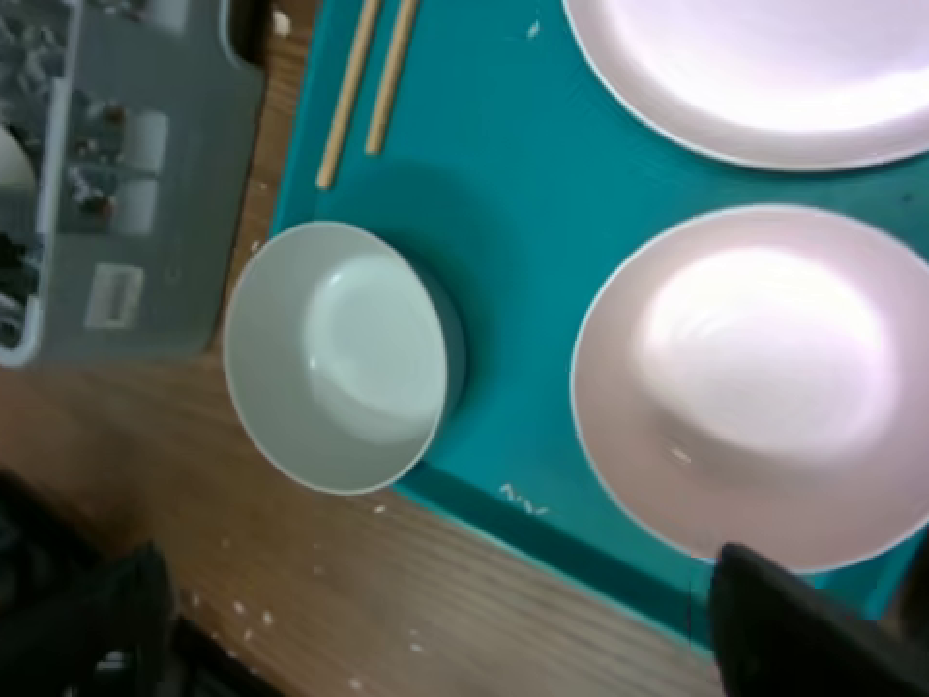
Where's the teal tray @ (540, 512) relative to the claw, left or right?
Right.

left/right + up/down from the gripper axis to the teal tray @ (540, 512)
4.6 cm right / 11.9 cm down.

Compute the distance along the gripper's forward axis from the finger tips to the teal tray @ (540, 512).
16.0 cm.

